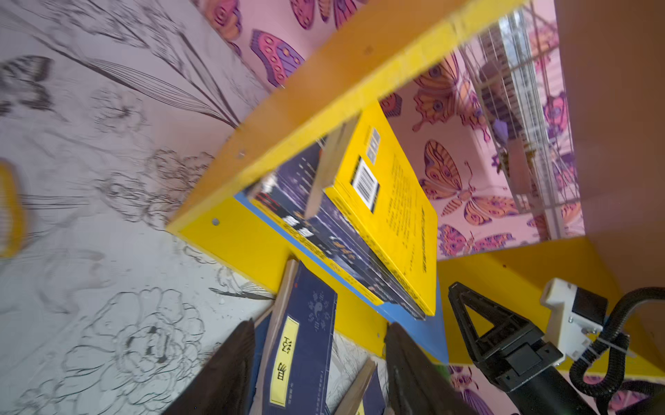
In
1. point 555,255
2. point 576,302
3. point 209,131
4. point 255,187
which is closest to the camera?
point 255,187

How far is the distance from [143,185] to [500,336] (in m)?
0.427

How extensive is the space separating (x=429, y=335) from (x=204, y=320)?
0.355 meters

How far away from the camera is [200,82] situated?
1.214 feet

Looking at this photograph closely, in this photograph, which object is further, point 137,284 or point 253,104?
point 253,104

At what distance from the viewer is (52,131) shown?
0.729 feet

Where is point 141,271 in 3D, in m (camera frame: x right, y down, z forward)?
(-0.187, 0.066, 0.242)

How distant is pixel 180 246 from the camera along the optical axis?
10.91 inches

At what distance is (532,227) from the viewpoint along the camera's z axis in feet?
2.250

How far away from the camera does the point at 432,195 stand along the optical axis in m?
0.673

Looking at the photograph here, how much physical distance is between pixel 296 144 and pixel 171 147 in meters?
0.243

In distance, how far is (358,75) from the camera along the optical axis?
4.63 inches

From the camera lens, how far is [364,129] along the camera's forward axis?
0.714ft

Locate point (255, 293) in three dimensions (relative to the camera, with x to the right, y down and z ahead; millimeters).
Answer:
(-95, 121, 334)

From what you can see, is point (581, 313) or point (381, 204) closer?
point (381, 204)

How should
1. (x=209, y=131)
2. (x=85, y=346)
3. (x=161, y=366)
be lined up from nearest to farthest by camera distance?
(x=85, y=346), (x=161, y=366), (x=209, y=131)

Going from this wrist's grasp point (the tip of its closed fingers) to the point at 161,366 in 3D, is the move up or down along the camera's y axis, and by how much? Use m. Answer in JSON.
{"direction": "down", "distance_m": 0.101}

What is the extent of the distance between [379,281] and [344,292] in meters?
0.244

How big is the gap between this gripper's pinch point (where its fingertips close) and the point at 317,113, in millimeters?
102

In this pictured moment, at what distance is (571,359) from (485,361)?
0.090 m

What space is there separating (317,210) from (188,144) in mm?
247

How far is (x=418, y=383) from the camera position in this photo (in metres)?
0.073

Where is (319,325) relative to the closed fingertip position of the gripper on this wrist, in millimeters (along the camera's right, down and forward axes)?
(-4, 135, 280)

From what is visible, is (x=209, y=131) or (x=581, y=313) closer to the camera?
(x=581, y=313)

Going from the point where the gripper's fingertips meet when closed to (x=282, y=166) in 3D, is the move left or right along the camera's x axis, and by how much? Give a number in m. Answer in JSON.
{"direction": "left", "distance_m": 0.029}

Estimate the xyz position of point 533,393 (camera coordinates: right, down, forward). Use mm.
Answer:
(212, 178, 232)

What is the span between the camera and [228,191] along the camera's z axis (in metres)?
0.192
